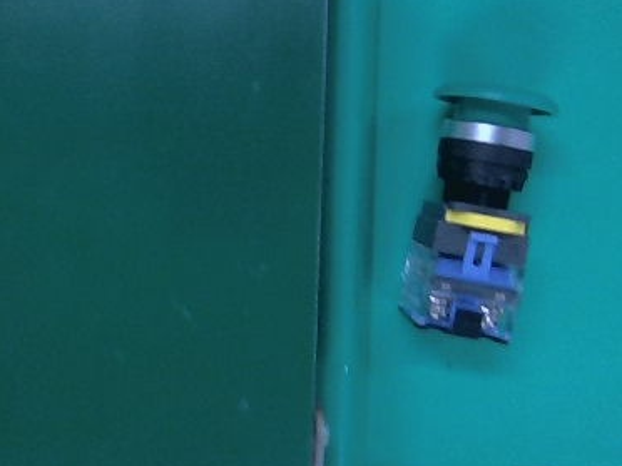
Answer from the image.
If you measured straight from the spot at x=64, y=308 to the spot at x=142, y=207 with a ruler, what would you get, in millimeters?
34 mm
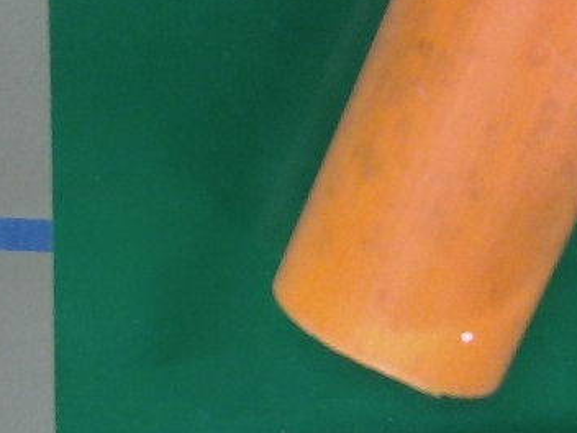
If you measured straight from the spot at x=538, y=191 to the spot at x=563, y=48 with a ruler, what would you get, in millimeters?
24 mm
